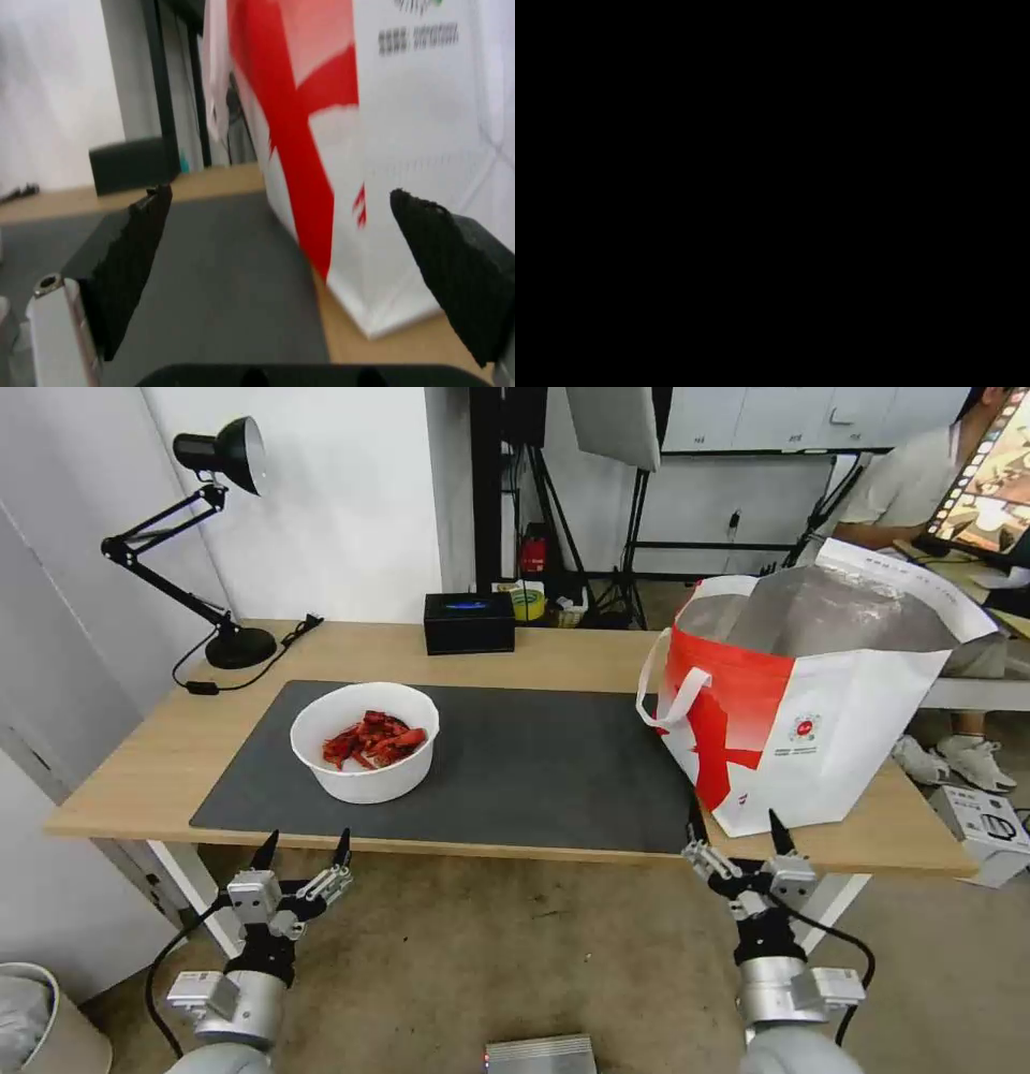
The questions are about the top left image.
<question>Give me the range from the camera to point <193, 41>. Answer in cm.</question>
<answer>Somewhere near 137.3cm.</answer>
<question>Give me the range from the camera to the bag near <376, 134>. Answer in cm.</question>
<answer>Somewhere near 18.6cm.</answer>
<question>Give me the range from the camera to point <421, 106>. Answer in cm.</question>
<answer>Somewhere near 19.0cm.</answer>
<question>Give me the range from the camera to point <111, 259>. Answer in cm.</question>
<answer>Somewhere near 8.0cm.</answer>
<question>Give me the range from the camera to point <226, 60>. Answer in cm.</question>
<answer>Somewhere near 25.2cm.</answer>
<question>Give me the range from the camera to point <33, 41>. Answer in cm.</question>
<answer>Somewhere near 78.5cm.</answer>
